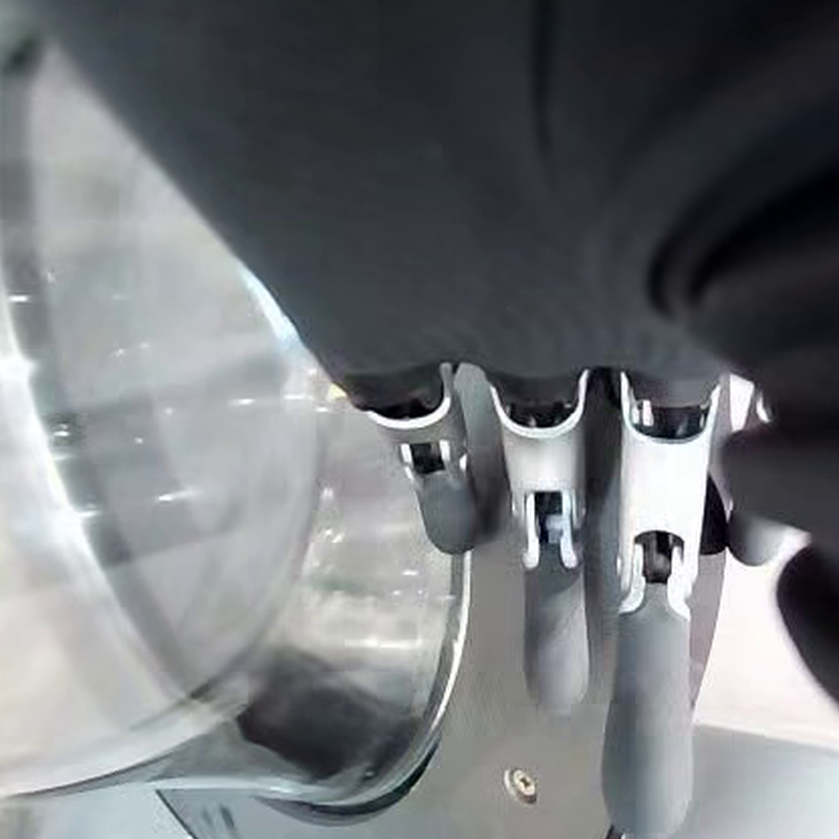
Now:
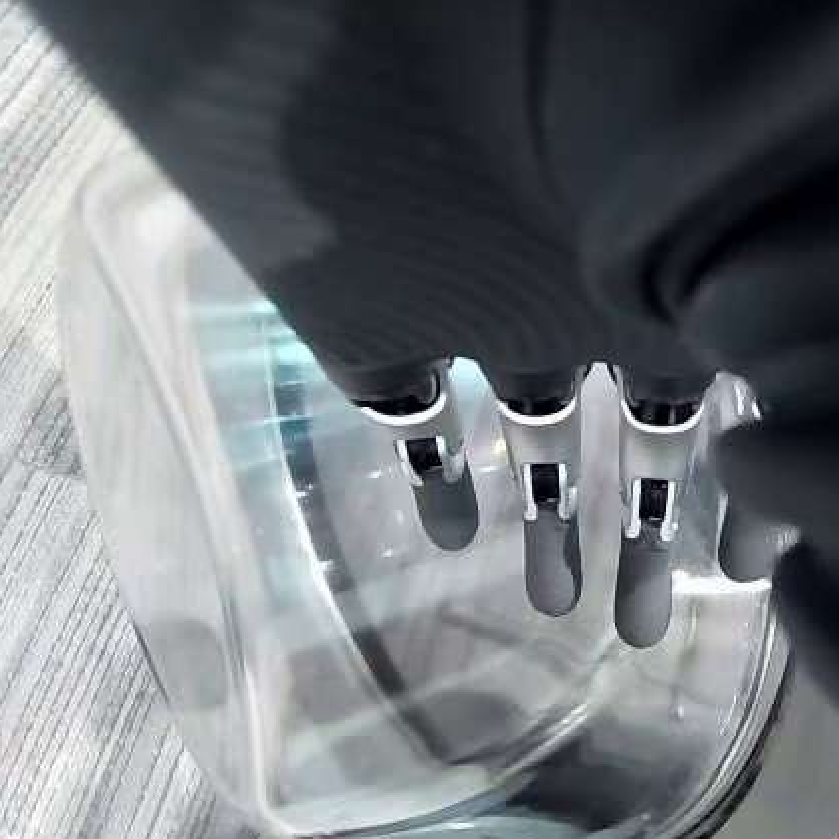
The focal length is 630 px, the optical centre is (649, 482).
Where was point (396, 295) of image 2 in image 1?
on the gripper
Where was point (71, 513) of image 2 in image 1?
out of view
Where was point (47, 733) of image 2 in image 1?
out of view
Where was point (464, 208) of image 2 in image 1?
on the gripper
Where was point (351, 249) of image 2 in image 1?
on the gripper
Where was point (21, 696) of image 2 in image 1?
out of view
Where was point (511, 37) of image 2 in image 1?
on the gripper
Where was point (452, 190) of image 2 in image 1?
on the gripper
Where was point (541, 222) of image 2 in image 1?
on the gripper
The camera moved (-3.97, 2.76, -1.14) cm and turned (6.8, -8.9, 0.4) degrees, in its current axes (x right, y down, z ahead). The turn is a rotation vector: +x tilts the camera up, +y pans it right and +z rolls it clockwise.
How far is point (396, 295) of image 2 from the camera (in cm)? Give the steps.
Match in image 1: it moves with the camera, so can't triangulate
Depth ≈ 8.4 cm
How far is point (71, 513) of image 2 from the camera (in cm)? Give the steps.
Match in image 1: out of view, so can't triangulate
Depth ≈ 48.3 cm
